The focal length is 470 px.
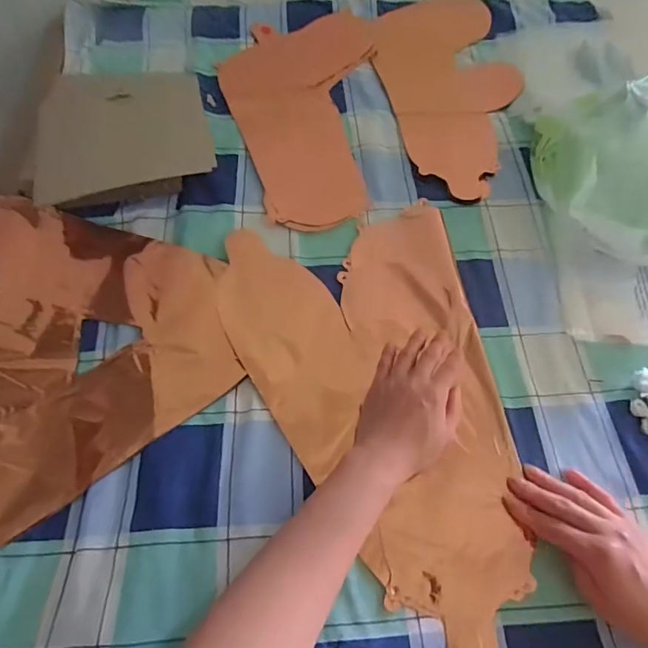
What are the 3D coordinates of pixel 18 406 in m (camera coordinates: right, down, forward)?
(-0.279, 0.076, 0.449)

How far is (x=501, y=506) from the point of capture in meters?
0.40

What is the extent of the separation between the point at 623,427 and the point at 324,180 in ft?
1.40

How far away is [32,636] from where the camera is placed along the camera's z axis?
374mm

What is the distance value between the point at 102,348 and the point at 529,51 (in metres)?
0.72

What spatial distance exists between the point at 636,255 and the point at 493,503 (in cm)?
32.6

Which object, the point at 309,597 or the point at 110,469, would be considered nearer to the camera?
the point at 309,597

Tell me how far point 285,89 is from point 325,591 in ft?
2.07

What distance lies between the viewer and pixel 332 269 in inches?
20.49

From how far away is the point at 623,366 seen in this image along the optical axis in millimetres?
459

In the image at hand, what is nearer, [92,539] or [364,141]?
[92,539]

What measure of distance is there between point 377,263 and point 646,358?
0.976 feet

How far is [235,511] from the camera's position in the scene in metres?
0.41

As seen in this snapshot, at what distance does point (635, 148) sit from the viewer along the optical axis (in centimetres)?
53.8

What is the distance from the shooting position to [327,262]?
0.52 metres

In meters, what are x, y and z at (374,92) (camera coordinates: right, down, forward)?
(0.074, -0.332, 0.675)

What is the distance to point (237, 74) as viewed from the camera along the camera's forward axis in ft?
2.26

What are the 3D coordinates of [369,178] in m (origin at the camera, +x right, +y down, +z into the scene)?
(0.058, -0.181, 0.586)

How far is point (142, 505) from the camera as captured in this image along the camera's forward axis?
40.5cm

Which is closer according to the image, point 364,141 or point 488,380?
point 488,380

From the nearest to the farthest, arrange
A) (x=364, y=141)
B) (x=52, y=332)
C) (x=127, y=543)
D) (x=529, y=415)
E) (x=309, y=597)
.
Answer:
(x=309, y=597) < (x=127, y=543) < (x=529, y=415) < (x=52, y=332) < (x=364, y=141)

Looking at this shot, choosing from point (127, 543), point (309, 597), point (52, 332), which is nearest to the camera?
point (309, 597)

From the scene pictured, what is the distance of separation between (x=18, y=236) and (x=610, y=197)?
695 millimetres
